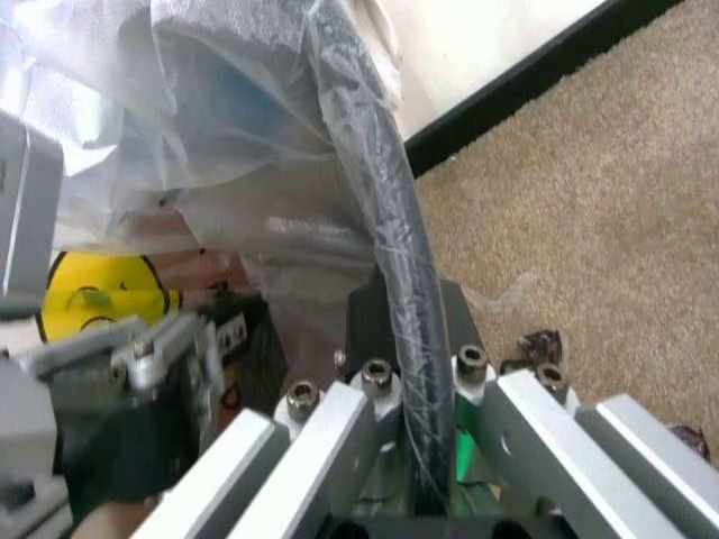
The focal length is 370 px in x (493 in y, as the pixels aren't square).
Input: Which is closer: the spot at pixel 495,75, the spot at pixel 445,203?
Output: The spot at pixel 495,75 is in front.
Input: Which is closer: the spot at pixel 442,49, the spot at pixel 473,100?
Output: The spot at pixel 442,49 is in front.
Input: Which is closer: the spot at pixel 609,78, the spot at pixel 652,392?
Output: The spot at pixel 652,392 is in front.
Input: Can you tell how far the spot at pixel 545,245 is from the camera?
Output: Around 0.395 metres.
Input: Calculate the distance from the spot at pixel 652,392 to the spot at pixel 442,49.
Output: 0.307 metres or so.
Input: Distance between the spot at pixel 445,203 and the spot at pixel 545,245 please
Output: Somewhere around 0.127 metres.
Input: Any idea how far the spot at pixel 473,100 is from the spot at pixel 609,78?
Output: About 0.160 metres.
